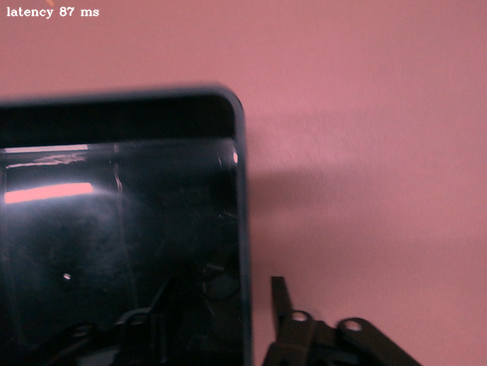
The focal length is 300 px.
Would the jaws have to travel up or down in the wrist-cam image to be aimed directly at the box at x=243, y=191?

In the wrist camera frame, the gripper points at the box at x=243, y=191 by going up.

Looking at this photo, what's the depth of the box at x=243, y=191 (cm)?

The distance between the lens and the box at x=243, y=191 is 13.2 cm.

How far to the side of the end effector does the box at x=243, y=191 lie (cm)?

The sideways correction needed to align the end effector with the box at x=243, y=191 is 1.0 cm right.

